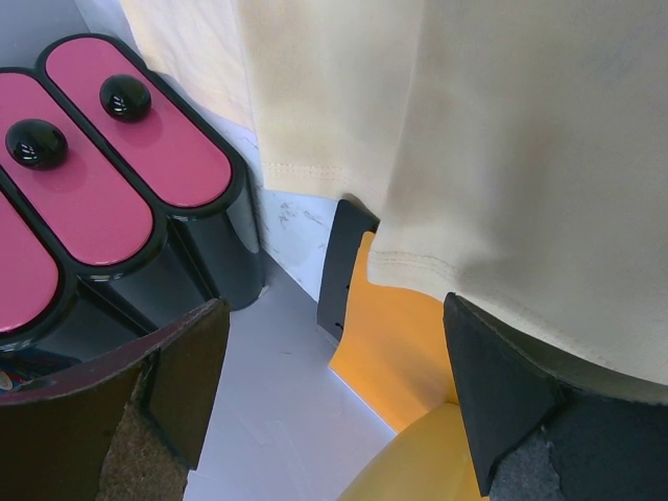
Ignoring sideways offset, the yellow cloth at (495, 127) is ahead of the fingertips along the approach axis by 0.014 meters.
